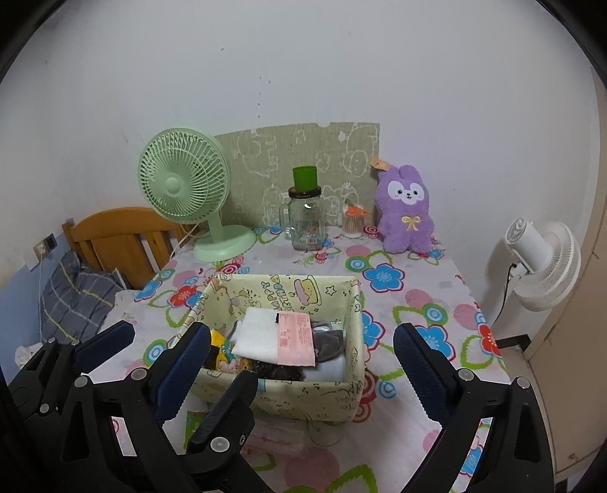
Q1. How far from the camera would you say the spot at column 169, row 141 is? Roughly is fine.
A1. 0.35 m

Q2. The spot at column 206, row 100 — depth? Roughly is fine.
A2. 0.49 m

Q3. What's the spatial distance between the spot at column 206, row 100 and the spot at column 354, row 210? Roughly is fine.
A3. 0.50 m

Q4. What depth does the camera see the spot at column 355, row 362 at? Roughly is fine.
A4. 0.19 m

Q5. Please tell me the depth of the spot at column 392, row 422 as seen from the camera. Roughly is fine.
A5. 0.21 m

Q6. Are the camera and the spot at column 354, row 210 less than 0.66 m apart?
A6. yes

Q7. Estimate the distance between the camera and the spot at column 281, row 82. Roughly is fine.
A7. 0.46 m

